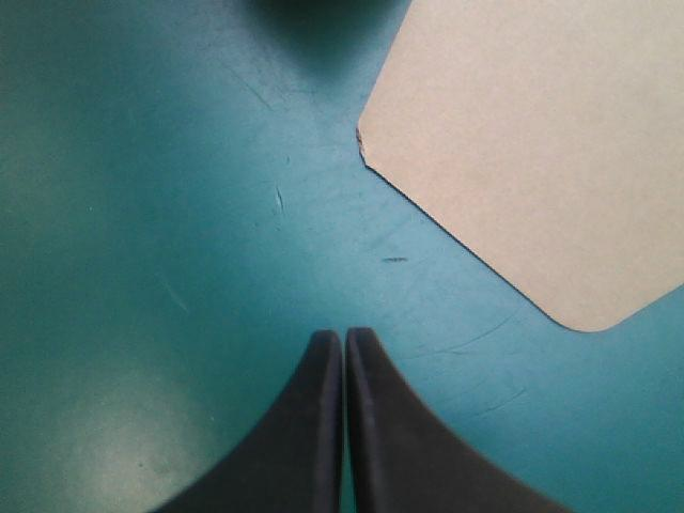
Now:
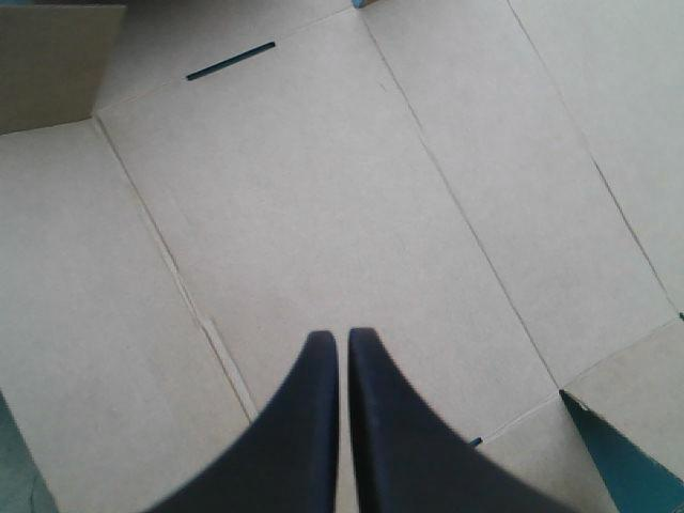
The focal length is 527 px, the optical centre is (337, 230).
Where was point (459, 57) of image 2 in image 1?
out of view
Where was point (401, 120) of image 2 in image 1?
out of view
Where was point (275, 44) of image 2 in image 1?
out of view
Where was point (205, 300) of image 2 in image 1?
out of view
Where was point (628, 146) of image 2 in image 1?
out of view
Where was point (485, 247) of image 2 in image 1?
out of view
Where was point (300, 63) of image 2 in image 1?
out of view
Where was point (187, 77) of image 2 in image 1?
out of view
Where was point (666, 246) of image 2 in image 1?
out of view
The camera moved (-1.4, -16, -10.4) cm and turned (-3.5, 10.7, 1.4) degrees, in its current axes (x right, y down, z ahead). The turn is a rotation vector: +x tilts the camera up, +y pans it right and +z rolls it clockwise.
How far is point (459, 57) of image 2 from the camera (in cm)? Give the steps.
Same point in image 1: out of view, so can't triangulate
Depth ≈ 35.7 cm
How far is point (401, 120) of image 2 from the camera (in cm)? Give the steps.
Same point in image 1: out of view, so can't triangulate
Depth ≈ 34.6 cm
